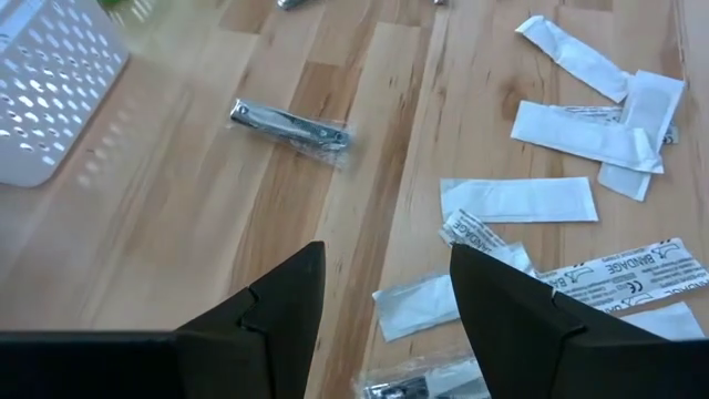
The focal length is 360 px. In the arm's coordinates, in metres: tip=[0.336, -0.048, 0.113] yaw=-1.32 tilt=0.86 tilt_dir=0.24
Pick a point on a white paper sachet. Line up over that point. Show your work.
White paper sachet: at (569, 51)
Spot straight below the gripper: (374, 325)
Gap right in the picture ≈ 0.145 m
Gap up in the picture ≈ 0.185 m
Picture right, in the arm's axes = (cos(yaw), sin(yaw)) = (cos(-1.32), sin(-1.32)) = (0.248, -0.969)
Picture up, in the arm's axes = (-sin(yaw), cos(yaw)) = (0.969, 0.248)
Move = gap right × picture right + gap up × picture up = 0.145 × (0.248, -0.969) + 0.185 × (0.969, 0.248) = (0.215, -0.095) m
New position = tip + move = (0.336, -0.048) + (0.215, -0.095) = (0.551, -0.143) m
Distance to move = √(0.215² + (-0.095)²) = 0.235 m
Lined up before the move (within 0.02 m)? 0.235 ≥ 0.02, so no
